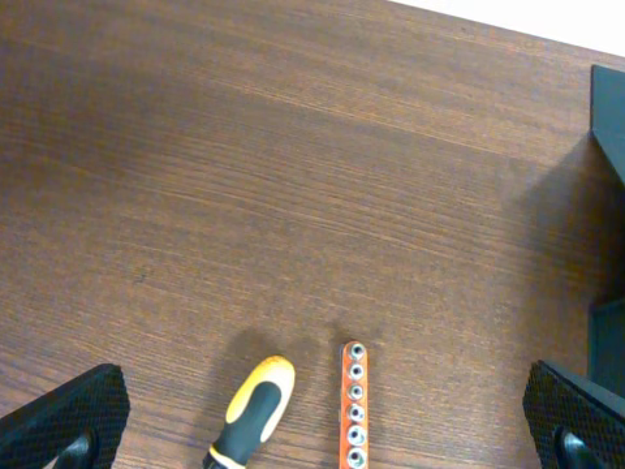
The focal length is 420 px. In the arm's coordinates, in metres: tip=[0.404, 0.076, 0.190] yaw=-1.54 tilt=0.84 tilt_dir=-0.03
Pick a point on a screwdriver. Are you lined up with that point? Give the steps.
Screwdriver: pixel (263, 395)
Going straight down, the gripper lands at: (305, 397)
Error right in the picture ≈ -0.025 m
Error up in the picture ≈ 0.001 m
Picture right, in the arm's axes = (cos(yaw), sin(yaw)) = (cos(-1.54), sin(-1.54)) = (0.031, -1.000)
Picture up, in the arm's axes = (-sin(yaw), cos(yaw)) = (1.000, 0.031)
Move = error right × picture right + error up × picture up = -0.025 × (0.031, -1.000) + 0.001 × (1.000, 0.031) = (0.000, 0.025) m
Target = tip + move = (0.404, 0.076) + (0.000, 0.025) = (0.404, 0.101) m
Distance to move = √(0.000² + 0.025²) = 0.025 m
Lined up (within 0.02 m)? 0.025 ≥ 0.02, so no
